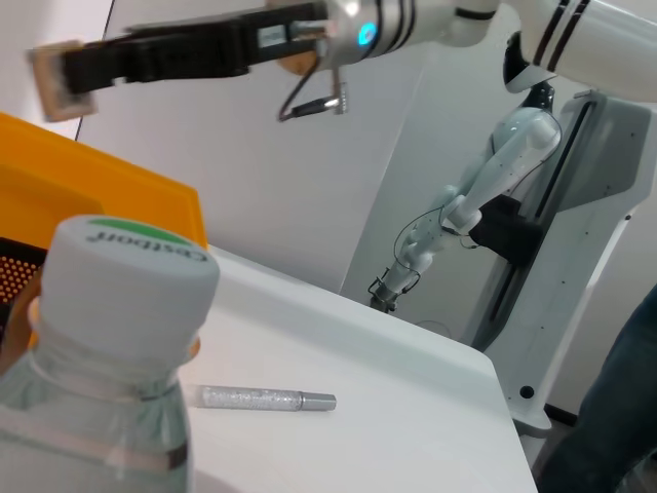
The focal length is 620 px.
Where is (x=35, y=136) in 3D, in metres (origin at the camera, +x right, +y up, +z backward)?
(-0.230, 0.091, -0.509)

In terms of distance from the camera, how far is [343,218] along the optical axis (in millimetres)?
838

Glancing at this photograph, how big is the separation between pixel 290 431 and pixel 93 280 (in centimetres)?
34.3

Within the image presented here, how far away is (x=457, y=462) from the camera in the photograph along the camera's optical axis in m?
0.476

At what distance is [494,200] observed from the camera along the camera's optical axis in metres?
1.917

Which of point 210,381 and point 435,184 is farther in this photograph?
point 435,184

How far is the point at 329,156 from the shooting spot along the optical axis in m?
0.821

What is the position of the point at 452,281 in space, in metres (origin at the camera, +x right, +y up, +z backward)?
(0.458, -0.115, -2.186)

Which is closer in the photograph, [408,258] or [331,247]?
[331,247]

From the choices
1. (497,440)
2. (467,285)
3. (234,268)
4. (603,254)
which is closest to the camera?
(497,440)

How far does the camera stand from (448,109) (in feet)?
7.380

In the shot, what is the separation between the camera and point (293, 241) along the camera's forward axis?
0.850m

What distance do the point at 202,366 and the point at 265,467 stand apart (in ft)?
0.400

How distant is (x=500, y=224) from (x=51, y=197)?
1.703 metres

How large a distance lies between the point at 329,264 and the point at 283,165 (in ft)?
0.483

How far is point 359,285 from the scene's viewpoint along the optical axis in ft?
7.863

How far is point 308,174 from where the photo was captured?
0.828m

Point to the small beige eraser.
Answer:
(56, 83)
